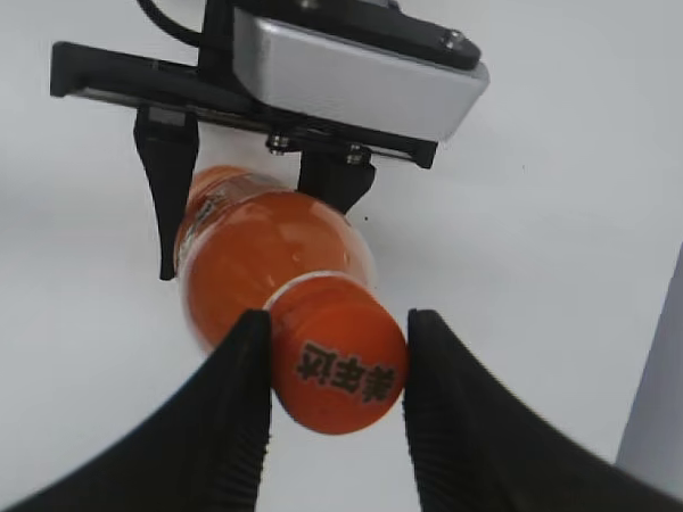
Prompt: how far is the surface at (58, 402) from the orange cap at (338, 372) in real life
Give it in metres. Digits only.
Response: 0.279

Prompt: Which one is farther, camera-wise: the orange cap at (338, 372) or the surface at (311, 241)?
Response: surface at (311, 241)

Prompt: Quick one: the surface at (58, 402) nearer the lens than the surface at (252, 206)? (Y/N)
Response: N

Prompt: Depth reading at the surface at (15, 282), in metres? Digits only.
Response: 0.313

Prompt: How far is it from the surface at (268, 460) over to the surface at (252, 206), in metres? Digits only.
Response: 0.263

Prompt: Tell me if the surface at (367, 376) is beyond 0.09 m from the camera. (Y/N)
Response: Y

Prompt: I'd like the distance from the camera to the surface at (15, 475). Give it in metres. Digits only.
Response: 0.332

